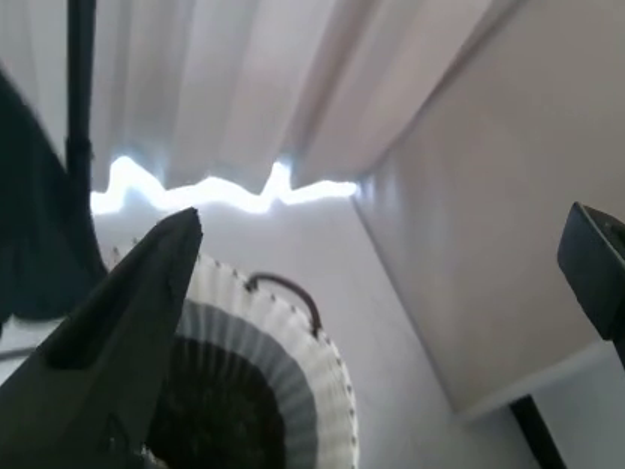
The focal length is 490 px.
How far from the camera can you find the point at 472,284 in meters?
1.28

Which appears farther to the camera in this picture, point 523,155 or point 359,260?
point 359,260

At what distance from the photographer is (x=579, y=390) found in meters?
1.17

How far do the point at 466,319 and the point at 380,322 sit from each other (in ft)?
0.89

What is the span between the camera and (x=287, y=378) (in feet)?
3.25

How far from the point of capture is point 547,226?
42.79 inches

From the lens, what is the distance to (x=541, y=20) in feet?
3.48

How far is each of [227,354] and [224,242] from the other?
1.293ft

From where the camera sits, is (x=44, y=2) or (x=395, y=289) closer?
(x=44, y=2)

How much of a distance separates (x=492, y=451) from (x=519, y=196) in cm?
79.4

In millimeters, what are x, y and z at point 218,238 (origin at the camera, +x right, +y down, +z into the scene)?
(-263, 11, 1395)

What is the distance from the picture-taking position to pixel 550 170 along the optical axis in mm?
1070

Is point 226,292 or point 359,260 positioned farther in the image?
point 359,260

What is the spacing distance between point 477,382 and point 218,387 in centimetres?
68.7

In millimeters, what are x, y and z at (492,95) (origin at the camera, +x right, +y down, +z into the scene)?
(454, -351, 1194)

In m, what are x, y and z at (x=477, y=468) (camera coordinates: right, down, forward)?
(0.478, 0.679, 1.373)

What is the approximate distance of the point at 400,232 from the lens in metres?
1.51

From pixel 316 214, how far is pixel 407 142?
368 mm

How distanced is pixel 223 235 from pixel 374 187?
1.708ft

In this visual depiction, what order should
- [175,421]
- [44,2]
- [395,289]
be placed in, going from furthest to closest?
[395,289] → [175,421] → [44,2]

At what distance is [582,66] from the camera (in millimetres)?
990

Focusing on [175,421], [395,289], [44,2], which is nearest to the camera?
[44,2]

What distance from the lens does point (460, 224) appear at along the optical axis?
4.285 feet
